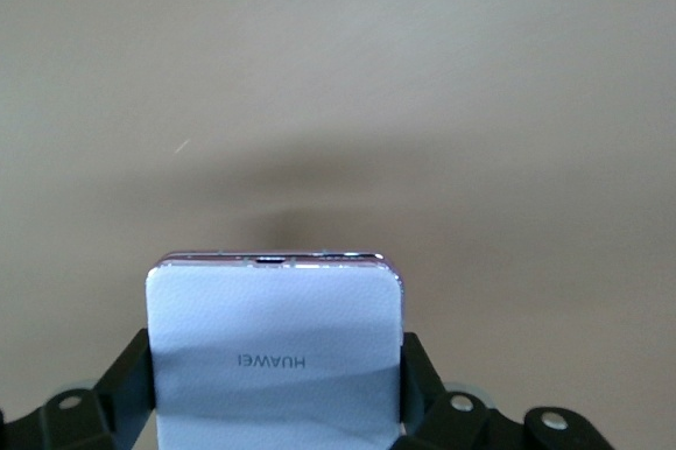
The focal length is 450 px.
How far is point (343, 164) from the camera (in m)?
0.268
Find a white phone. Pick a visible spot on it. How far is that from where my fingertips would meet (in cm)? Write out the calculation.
Where the fingertips would meet: at (278, 346), depth ≈ 16.4 cm
White phone: at (275, 345), depth ≈ 13.5 cm
Ahead = object depth - fingertip depth = 13.5 - 16.4 = -2.9 cm
Right of the fingertips ≈ 0.1 cm
Down from the fingertips ≈ -1.1 cm
Total distance = √(ahead² + right² + down²) = √((-2.9)² + 0.1² + (-1.1)²) = 3.1 cm
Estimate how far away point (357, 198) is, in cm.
27.1
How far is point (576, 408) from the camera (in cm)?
29.0
